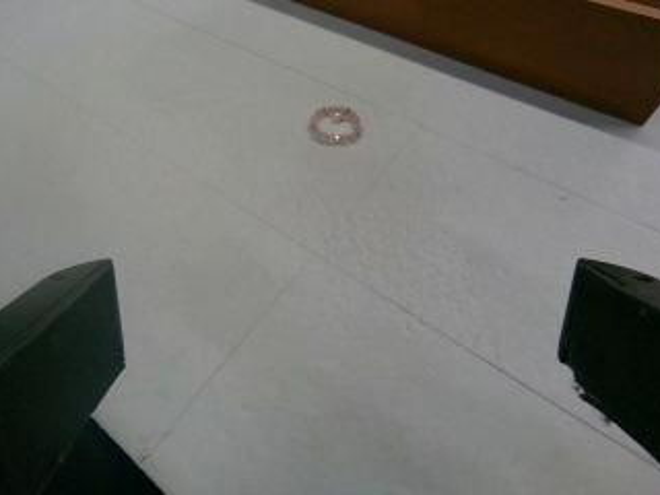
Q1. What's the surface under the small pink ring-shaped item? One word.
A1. floor

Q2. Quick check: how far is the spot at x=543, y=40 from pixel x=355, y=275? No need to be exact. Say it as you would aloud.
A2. Fifteen centimetres.

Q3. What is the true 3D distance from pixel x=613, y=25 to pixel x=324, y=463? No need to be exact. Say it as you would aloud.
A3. Twenty-two centimetres.

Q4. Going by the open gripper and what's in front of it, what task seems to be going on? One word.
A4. picking

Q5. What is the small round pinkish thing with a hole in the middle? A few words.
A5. a beaded bracelet

